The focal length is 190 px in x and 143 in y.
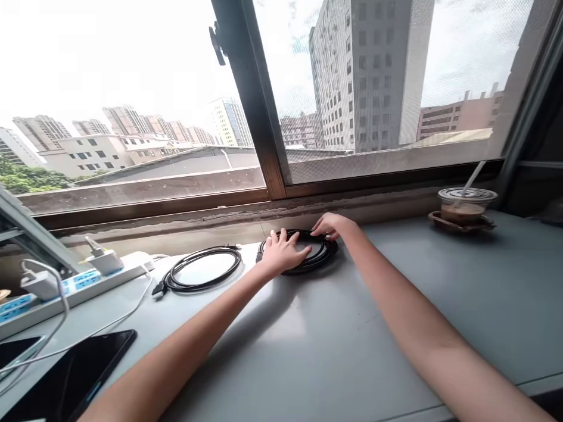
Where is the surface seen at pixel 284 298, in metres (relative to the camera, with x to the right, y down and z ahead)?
(0.006, 0.190, 0.310)

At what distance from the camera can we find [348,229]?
0.996 ft

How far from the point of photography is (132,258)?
0.49 m

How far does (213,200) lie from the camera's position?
64.3 cm

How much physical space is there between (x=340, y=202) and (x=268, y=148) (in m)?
0.27

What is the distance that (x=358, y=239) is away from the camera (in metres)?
0.28

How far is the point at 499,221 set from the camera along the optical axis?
0.41 metres

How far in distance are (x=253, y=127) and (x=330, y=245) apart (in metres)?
0.39

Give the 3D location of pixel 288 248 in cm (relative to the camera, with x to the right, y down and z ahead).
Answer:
(1.5, 9.6, 36.0)

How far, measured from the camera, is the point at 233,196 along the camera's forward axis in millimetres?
638

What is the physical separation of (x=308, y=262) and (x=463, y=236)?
14.97 inches

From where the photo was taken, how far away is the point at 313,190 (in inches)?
20.98

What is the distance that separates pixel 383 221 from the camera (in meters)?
0.52

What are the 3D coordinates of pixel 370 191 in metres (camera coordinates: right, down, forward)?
(0.258, -0.074, 0.510)

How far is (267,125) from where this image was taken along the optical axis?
430mm
